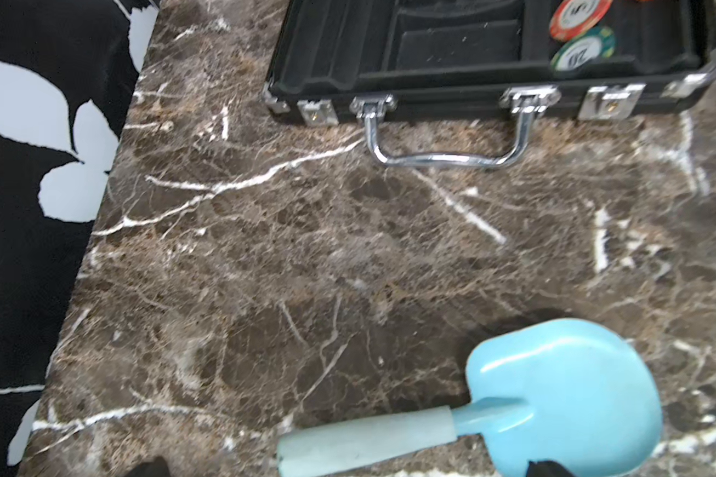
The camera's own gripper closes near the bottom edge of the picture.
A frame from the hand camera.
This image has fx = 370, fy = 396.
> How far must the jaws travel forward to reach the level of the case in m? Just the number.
0.275
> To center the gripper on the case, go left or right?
right
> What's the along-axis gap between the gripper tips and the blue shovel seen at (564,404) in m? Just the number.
0.079
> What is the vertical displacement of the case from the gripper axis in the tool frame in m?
0.100 up
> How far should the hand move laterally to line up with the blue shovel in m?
0.115 to the right
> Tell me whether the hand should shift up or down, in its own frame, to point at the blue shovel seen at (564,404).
down
